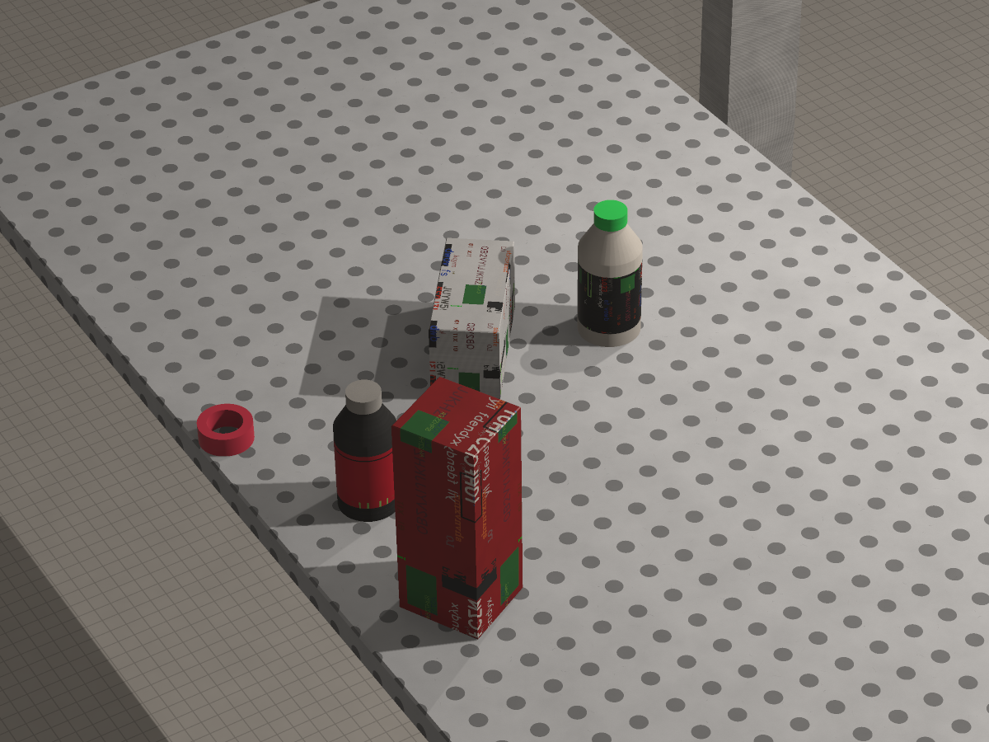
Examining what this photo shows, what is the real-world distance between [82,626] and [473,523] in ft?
4.224

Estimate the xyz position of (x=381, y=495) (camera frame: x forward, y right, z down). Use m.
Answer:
(2.527, -0.095, 0.105)

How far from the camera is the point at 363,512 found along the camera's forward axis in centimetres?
253.6

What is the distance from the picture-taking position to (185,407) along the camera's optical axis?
8.737 feet

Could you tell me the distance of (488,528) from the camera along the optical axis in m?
2.375

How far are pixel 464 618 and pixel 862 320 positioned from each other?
0.544m

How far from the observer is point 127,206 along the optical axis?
9.515 ft

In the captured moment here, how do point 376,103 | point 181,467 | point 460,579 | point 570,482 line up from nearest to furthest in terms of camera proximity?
point 460,579, point 570,482, point 376,103, point 181,467

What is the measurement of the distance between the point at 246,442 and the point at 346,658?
919 mm

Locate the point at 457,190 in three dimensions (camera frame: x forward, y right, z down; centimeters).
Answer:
(291.3, -3.6, -17.5)

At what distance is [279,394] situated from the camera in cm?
267.6

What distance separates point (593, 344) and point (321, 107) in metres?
0.469

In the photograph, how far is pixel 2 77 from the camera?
4445mm

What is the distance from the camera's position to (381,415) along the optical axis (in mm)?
2492

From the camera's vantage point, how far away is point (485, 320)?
263.2 centimetres

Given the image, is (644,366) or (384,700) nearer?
(644,366)

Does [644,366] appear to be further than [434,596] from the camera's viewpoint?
Yes

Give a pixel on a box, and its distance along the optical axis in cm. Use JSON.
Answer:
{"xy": [473, 314], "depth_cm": 263.8}
